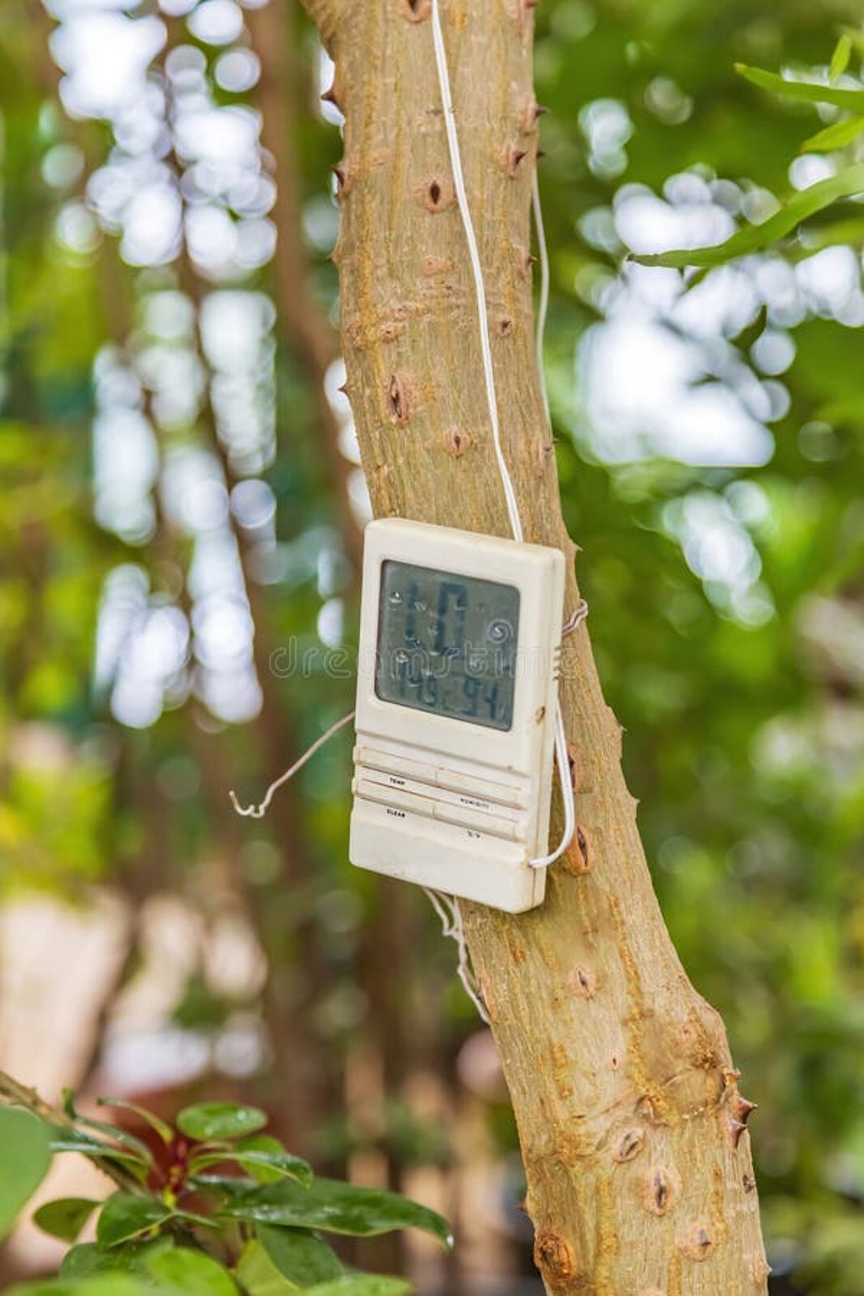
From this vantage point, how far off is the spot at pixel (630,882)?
About 56.4 cm.
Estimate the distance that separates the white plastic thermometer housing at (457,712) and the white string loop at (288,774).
About 5.3 cm.
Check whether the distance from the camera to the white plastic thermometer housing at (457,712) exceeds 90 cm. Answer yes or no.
No.
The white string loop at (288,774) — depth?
About 59.9 cm.
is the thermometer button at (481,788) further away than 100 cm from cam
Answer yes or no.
No.
